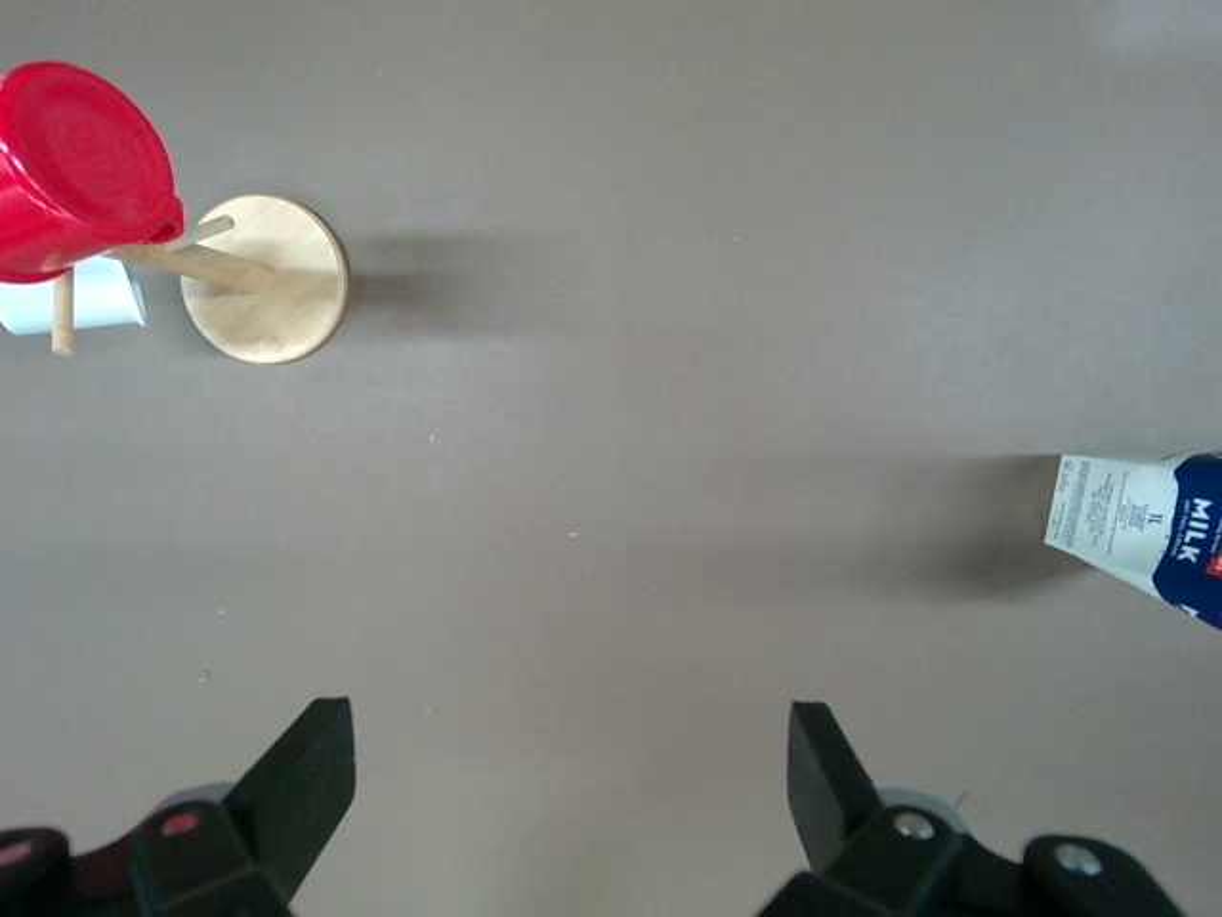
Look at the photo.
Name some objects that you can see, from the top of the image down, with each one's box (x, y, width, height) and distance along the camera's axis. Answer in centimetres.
- red mug: [0, 61, 183, 222], 27.7 cm
- milk carton: [1044, 453, 178, 176], 46.9 cm

